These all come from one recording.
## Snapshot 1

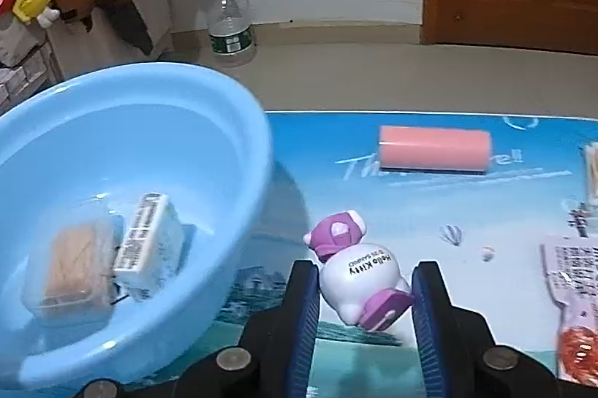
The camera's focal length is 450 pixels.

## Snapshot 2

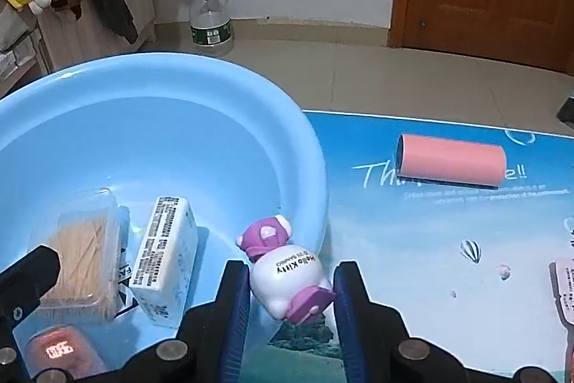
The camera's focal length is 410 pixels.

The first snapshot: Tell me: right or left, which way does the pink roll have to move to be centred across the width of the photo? left
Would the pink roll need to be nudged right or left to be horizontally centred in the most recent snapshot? left
